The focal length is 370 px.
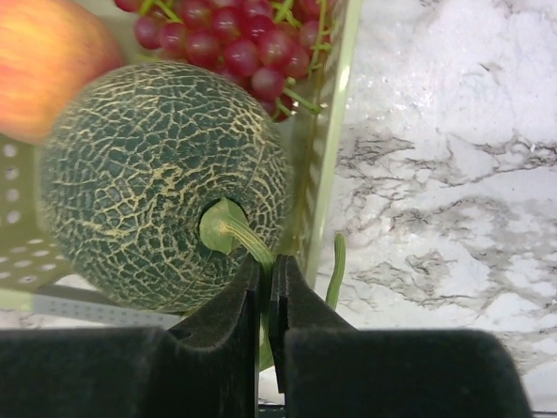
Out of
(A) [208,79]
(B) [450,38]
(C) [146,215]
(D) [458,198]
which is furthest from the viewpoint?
(D) [458,198]

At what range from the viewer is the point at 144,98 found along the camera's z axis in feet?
0.458

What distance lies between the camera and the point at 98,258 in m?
0.138

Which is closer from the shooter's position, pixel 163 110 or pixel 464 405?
pixel 464 405

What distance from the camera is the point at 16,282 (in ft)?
0.674

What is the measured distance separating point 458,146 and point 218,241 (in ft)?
0.602

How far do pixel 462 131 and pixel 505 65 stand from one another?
47 millimetres

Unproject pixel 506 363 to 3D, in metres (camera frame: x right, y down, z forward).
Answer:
(0.020, 0.014, 0.032)

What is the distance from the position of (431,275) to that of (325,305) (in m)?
0.199

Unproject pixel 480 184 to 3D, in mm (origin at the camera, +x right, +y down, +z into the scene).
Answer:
(137, -17, 247)

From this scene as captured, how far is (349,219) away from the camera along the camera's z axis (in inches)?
10.15

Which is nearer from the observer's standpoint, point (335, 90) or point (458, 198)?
point (335, 90)

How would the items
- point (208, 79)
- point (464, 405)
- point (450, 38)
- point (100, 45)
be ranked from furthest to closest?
point (450, 38) > point (100, 45) > point (208, 79) > point (464, 405)

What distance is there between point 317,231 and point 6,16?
0.581ft

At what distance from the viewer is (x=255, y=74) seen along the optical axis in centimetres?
19.3

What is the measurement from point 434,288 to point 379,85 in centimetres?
14.9

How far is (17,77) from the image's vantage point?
0.179 metres

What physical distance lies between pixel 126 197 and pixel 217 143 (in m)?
0.038

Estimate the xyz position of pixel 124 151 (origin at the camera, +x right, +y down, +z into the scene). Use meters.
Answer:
(-0.055, -0.020, 0.133)

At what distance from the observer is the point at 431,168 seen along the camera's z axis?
9.71 inches

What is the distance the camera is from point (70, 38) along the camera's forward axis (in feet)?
0.602

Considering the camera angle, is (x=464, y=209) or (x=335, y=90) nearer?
(x=335, y=90)

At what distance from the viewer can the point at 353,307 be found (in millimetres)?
272
